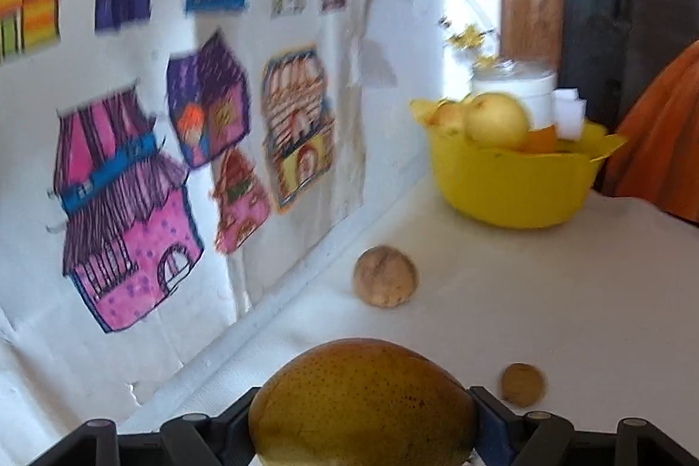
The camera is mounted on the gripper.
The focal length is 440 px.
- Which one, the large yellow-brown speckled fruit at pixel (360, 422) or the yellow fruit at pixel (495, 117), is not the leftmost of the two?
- The yellow fruit
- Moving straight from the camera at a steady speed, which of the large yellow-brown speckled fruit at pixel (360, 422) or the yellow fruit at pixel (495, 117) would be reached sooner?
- The large yellow-brown speckled fruit
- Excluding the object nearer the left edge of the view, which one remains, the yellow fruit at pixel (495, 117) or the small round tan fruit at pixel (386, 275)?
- The yellow fruit
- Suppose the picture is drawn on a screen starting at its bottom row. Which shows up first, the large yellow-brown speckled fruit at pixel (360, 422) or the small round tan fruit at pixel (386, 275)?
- The large yellow-brown speckled fruit
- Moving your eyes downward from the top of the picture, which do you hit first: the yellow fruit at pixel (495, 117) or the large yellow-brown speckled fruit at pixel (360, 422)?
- The yellow fruit
